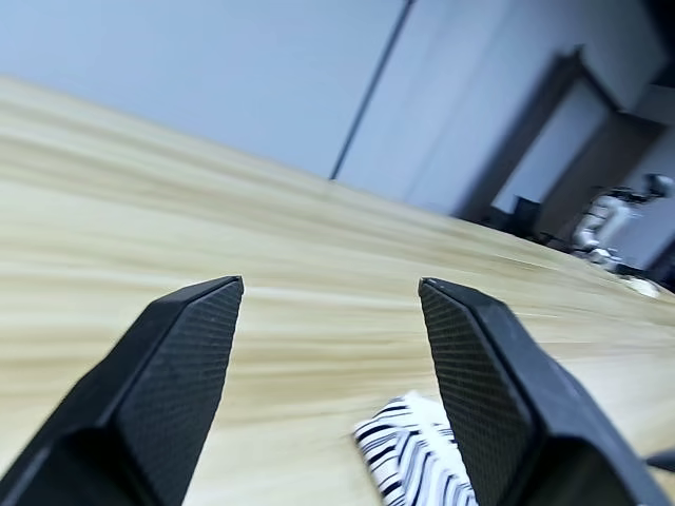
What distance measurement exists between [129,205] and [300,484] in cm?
34.1

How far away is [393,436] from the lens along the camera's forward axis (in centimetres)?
24.2

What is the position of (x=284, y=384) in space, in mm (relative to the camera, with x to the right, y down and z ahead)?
(-42, 87, 245)

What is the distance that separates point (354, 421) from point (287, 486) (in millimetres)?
72

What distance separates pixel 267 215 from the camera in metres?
0.49

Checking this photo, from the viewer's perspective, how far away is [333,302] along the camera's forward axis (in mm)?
366

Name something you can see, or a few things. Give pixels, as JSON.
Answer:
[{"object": "dark doorway", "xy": [570, 136]}, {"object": "blue-grey wall", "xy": [212, 74]}]

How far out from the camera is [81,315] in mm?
222

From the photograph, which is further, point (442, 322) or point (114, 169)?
point (114, 169)

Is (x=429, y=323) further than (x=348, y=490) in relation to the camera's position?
No

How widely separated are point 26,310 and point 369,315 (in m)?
0.29

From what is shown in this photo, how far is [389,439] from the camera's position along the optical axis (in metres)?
0.24

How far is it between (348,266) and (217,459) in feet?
1.02

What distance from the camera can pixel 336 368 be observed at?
0.28 metres

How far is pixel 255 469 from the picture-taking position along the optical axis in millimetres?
187

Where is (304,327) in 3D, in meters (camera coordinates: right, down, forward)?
(-0.034, 0.055, 0.309)

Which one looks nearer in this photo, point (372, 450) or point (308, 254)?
point (372, 450)

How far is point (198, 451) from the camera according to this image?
2.96 inches
